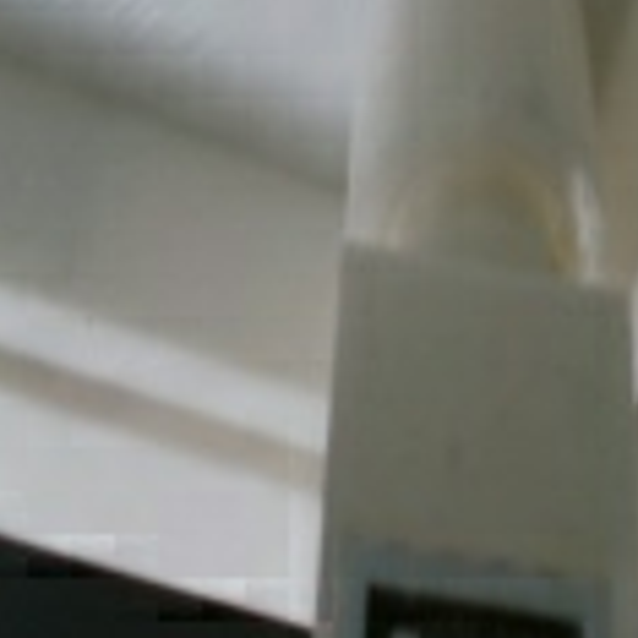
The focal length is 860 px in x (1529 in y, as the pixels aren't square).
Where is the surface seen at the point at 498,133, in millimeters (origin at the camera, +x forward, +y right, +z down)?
(94, 20, -12)

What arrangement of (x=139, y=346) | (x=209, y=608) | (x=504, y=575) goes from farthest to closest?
(x=209, y=608) > (x=139, y=346) > (x=504, y=575)

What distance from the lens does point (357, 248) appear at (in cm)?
8.7

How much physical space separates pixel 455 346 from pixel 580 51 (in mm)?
36

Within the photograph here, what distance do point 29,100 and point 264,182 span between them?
0.033 m

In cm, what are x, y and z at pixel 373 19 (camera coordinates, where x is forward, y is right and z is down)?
(11.6, 0.7, -2.2)

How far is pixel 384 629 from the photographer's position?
75 mm

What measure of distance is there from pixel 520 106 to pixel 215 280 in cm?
4.7

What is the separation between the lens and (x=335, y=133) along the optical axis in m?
0.129

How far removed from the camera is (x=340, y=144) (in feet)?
0.427

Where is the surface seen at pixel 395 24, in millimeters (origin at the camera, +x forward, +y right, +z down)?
(109, 10, -21)

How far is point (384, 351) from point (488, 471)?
0.040 ft

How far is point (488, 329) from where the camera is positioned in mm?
84

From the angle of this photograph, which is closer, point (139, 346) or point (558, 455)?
point (558, 455)

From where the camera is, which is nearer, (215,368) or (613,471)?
(613,471)

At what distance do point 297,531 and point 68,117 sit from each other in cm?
4.7

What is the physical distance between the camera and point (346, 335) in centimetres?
8.4

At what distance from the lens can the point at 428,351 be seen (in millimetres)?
83

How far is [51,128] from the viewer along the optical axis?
127mm

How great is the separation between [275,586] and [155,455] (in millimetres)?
23

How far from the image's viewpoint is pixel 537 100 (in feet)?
0.314

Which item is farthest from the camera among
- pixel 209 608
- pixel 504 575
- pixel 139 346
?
pixel 209 608

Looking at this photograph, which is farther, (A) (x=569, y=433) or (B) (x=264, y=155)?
(B) (x=264, y=155)
